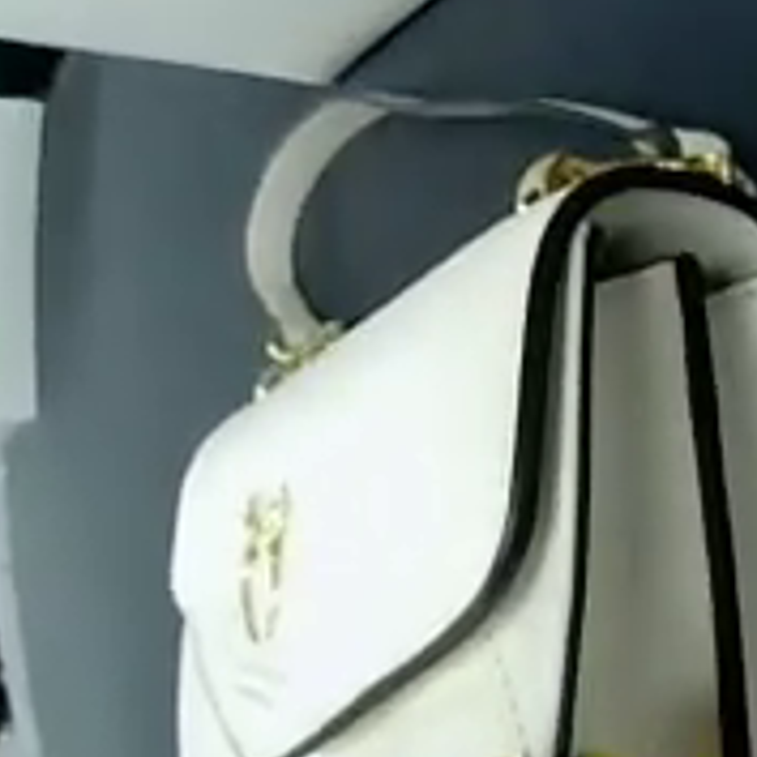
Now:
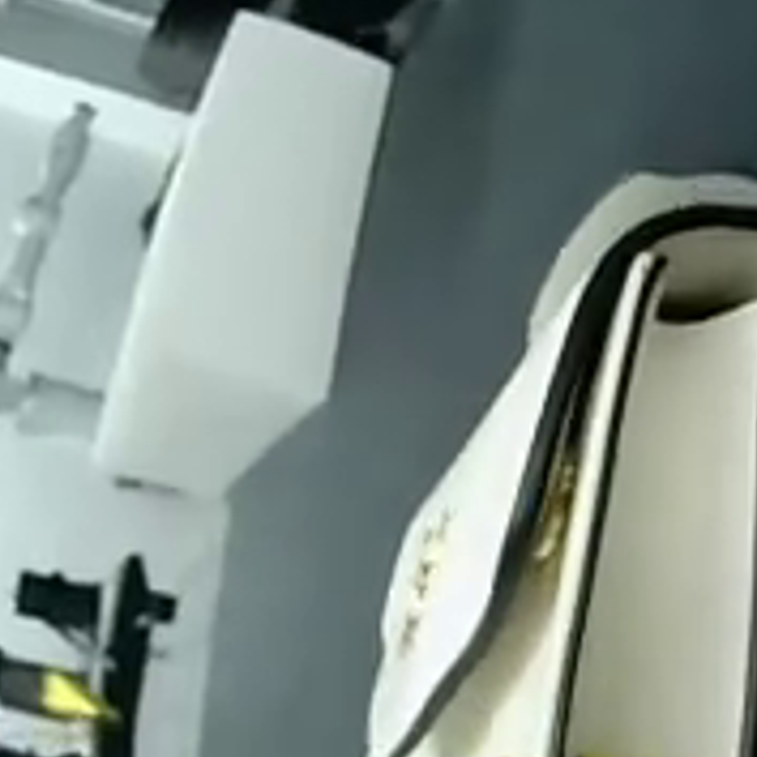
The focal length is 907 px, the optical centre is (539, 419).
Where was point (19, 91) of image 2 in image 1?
out of view
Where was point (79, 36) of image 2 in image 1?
out of view
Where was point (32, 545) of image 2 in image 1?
out of view
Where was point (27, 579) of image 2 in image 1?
out of view
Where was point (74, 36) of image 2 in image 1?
out of view
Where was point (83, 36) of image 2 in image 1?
out of view
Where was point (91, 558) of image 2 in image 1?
out of view
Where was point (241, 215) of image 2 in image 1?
out of view
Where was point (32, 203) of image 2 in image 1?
out of view
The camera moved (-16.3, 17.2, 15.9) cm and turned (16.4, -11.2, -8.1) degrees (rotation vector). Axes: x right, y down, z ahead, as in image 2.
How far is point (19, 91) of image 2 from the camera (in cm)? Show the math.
Match in image 1: out of view, so can't triangulate
Depth by eye ≈ 297.7 cm
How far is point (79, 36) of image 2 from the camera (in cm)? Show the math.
Match in image 1: out of view, so can't triangulate
Depth by eye ≈ 304.1 cm
